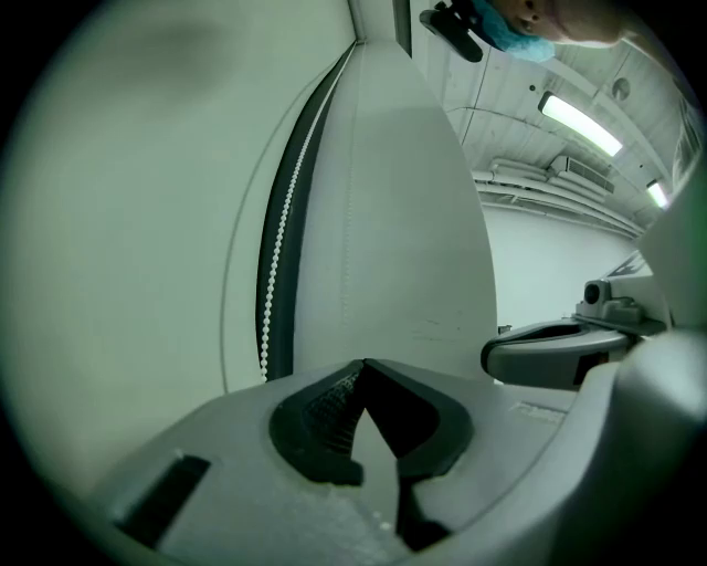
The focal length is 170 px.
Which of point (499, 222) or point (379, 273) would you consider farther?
point (499, 222)

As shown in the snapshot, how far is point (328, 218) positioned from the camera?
8.00 inches

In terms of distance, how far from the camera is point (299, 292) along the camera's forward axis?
194 mm

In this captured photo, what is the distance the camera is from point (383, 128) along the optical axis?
0.218 meters

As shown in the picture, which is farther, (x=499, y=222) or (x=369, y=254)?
(x=499, y=222)

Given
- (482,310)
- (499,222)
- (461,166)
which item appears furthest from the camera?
(499,222)

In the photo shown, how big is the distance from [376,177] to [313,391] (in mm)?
240

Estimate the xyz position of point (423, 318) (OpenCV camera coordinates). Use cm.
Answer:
(6.9, 3.8, 16.3)

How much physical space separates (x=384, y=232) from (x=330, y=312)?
0.110 metres

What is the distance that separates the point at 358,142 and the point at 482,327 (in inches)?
12.22

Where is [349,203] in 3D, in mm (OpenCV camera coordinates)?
(-9, -101, 202)

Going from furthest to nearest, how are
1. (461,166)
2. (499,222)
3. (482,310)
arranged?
(499,222) → (461,166) → (482,310)

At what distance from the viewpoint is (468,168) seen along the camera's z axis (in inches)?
7.00

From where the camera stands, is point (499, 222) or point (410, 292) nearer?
point (410, 292)

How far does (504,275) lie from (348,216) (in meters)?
2.001

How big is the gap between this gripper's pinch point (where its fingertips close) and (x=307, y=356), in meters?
0.102

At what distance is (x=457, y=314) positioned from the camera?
15.6 centimetres

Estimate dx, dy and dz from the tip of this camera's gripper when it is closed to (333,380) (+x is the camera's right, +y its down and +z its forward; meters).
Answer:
(-0.020, -0.003, -0.033)

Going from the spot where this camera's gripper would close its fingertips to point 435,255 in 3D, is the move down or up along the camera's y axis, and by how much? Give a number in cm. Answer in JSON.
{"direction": "up", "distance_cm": 8.2}

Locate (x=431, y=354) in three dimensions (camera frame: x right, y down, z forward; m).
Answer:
(0.077, 0.074, 0.155)

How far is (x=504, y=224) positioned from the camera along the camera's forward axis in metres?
1.495

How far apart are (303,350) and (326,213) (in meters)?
0.173

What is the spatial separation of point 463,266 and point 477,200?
93 mm

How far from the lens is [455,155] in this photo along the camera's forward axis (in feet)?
0.606

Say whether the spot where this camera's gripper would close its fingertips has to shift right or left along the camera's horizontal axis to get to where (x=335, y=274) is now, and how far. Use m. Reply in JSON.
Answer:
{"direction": "left", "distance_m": 0.032}

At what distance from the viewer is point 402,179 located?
0.194 m

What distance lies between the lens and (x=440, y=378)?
2.90 inches
